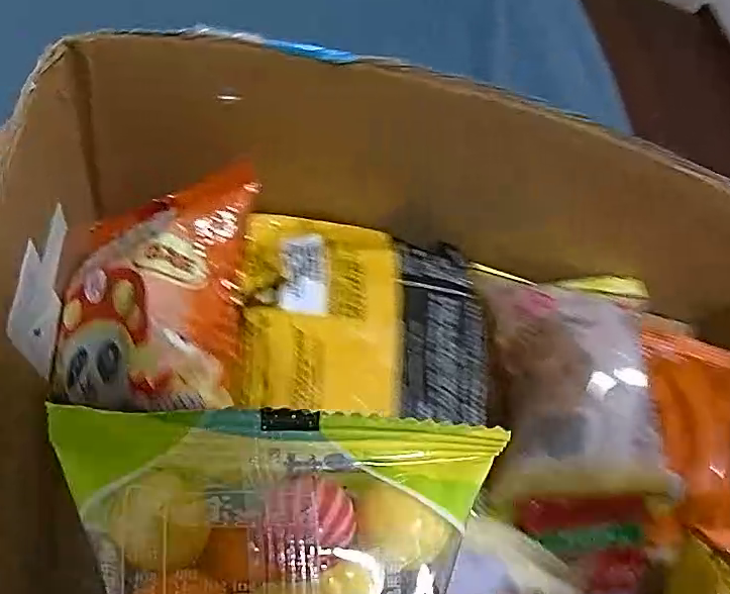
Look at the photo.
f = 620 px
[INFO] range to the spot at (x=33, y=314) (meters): 0.163
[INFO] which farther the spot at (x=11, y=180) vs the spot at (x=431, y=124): spot at (x=431, y=124)
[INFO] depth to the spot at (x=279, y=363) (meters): 0.197
